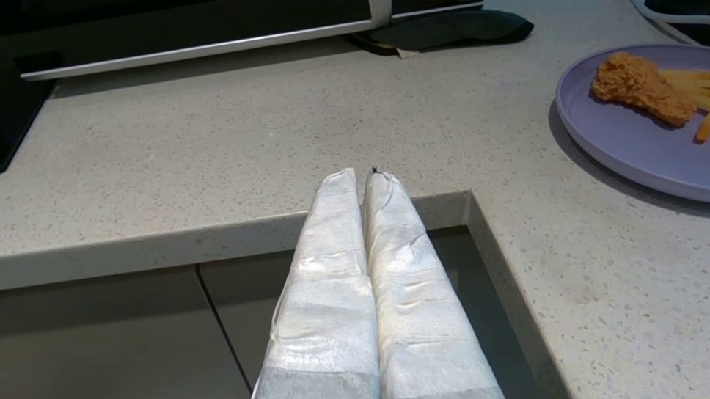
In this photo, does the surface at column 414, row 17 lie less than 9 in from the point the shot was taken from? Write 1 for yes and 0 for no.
0
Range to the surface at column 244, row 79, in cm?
It's about 47.9 cm away.
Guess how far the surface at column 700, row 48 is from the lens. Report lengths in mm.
Close to 421 mm.
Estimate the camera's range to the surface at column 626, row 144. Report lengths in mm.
Close to 371 mm.
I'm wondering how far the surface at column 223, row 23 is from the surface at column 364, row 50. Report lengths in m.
Approximately 0.147 m.
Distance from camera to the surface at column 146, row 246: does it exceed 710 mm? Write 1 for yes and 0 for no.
0
